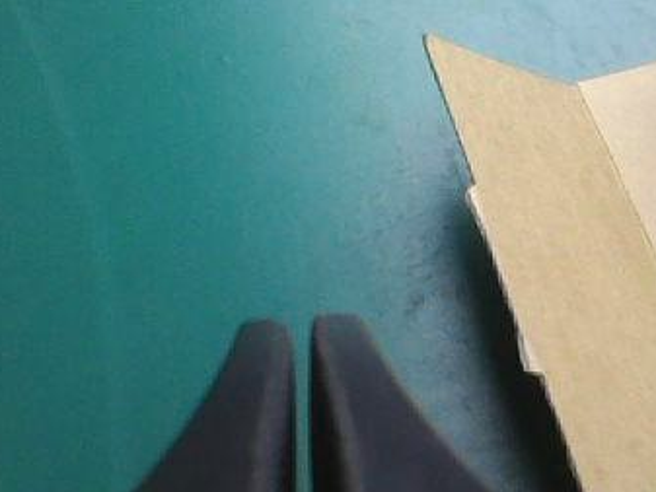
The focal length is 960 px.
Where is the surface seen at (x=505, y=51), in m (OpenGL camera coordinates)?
(0.075, 0.082, -0.402)

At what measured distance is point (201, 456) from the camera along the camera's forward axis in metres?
0.087

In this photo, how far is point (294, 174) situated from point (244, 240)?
3.5 cm

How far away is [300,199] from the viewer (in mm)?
394

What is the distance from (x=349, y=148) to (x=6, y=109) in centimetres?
15.8

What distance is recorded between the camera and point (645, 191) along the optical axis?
37.6 centimetres

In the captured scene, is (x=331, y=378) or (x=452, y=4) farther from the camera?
(x=452, y=4)

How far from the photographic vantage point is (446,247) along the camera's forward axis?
380 mm

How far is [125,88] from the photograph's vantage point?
0.421 meters

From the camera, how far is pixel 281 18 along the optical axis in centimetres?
42.1

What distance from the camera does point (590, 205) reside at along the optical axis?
359 millimetres

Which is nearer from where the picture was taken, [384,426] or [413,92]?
[384,426]

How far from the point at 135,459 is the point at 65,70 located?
0.574 feet

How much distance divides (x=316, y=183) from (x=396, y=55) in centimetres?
6.7

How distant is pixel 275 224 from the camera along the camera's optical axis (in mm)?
393

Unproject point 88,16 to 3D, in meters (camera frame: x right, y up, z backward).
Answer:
(-0.111, 0.107, -0.436)

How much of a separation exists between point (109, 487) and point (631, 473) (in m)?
0.185

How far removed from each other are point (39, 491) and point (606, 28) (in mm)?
291

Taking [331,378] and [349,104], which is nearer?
[331,378]

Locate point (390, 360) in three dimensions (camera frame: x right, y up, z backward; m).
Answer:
(0.023, -0.043, -0.371)

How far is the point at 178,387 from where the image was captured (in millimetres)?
380
